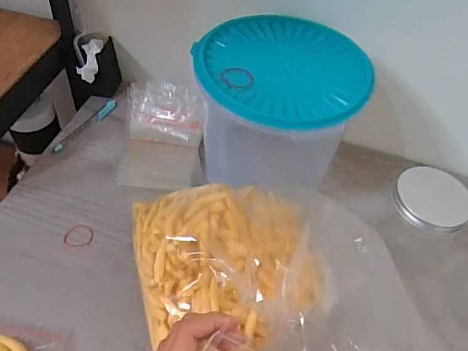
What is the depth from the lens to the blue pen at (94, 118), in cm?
67.0
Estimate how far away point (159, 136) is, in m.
0.619
